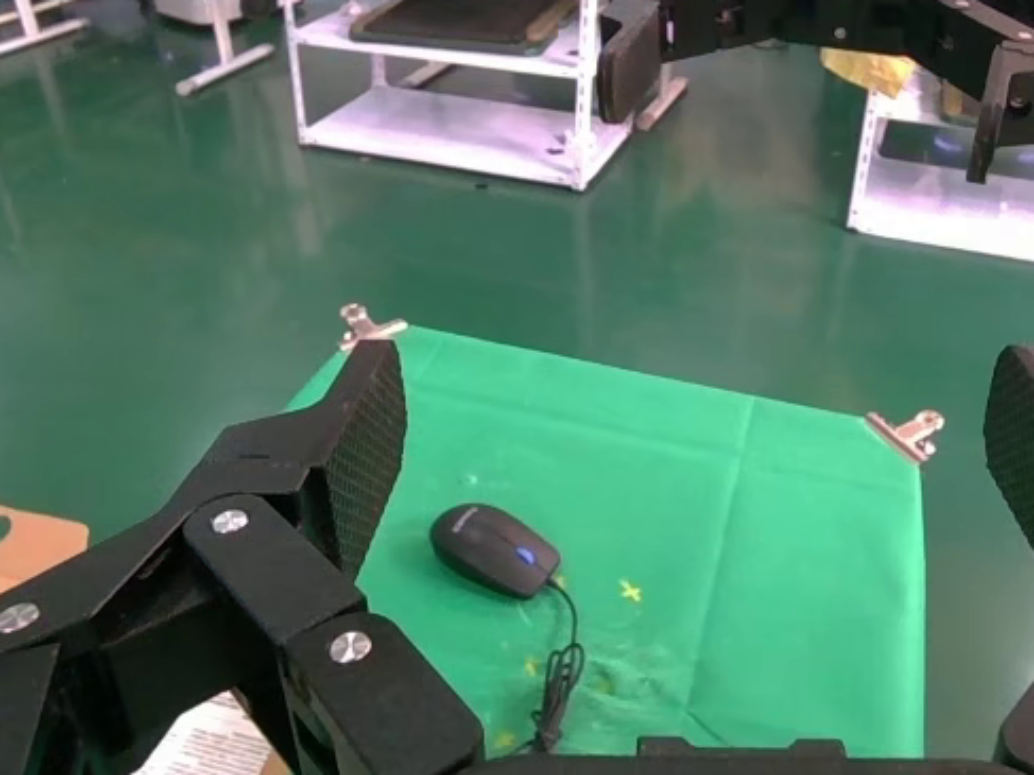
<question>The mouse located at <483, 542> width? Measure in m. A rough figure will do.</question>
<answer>Looks like 0.06 metres.</answer>
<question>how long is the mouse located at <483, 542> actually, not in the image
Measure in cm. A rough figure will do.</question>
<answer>I'd guess 10 centimetres.</answer>
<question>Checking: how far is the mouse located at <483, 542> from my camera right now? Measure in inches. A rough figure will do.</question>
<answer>Around 27 inches.</answer>
